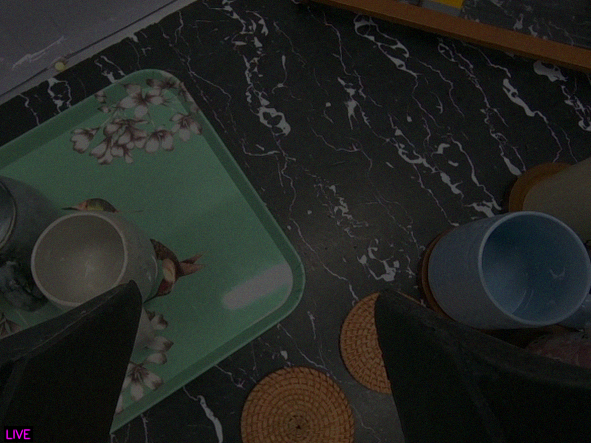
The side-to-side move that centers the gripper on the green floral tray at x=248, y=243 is 11 mm left.
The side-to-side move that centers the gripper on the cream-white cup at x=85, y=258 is 172 mm left.
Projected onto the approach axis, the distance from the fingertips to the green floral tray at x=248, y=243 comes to 182 mm.
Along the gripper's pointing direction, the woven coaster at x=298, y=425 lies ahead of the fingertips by 29 mm.
